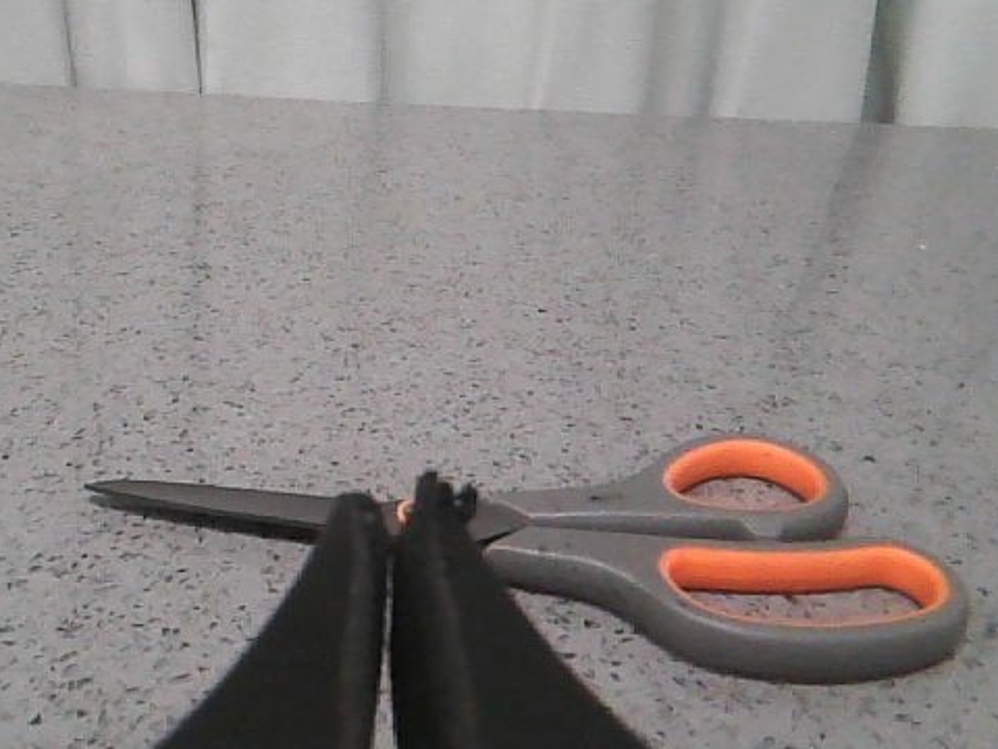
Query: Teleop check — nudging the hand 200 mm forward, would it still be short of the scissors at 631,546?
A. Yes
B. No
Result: B.
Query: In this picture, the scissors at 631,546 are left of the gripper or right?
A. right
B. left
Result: A.
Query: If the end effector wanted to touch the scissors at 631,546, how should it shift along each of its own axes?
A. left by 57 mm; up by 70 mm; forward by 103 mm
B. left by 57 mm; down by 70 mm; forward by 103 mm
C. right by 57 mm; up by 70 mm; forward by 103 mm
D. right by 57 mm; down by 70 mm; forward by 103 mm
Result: D.
